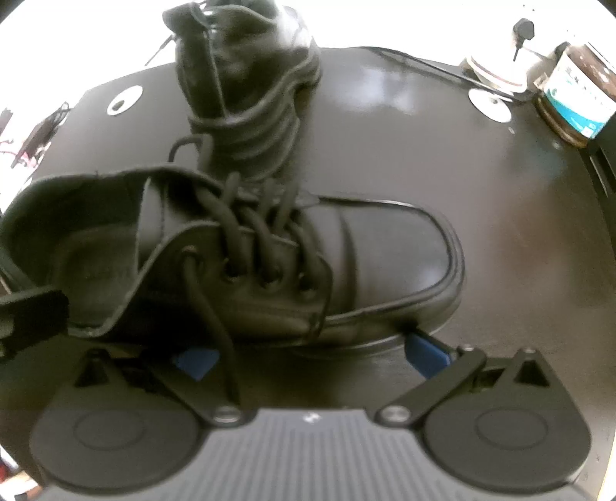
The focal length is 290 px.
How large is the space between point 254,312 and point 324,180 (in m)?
0.156

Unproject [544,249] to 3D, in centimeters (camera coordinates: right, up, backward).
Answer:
(21.0, 1.2, -19.2)

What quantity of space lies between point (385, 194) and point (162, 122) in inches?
9.79

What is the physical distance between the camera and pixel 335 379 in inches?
6.63

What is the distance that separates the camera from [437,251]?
0.390 ft

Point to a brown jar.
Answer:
[578,96]

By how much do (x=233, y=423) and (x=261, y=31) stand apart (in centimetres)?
19.8

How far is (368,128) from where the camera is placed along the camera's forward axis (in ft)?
0.783

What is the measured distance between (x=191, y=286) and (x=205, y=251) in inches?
0.43

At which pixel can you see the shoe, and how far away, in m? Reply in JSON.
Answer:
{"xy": [366, 262], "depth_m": 0.114}

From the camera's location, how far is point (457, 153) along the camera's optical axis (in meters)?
0.227

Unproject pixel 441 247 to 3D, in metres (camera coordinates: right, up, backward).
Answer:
(0.060, 0.007, -0.120)

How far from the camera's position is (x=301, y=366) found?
172 mm

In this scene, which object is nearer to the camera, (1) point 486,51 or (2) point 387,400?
(2) point 387,400

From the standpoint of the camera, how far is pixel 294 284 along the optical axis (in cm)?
9.5

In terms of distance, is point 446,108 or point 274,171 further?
point 446,108

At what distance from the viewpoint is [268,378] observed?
170 millimetres

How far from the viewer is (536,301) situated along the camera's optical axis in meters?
0.177

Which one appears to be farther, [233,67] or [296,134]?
[296,134]
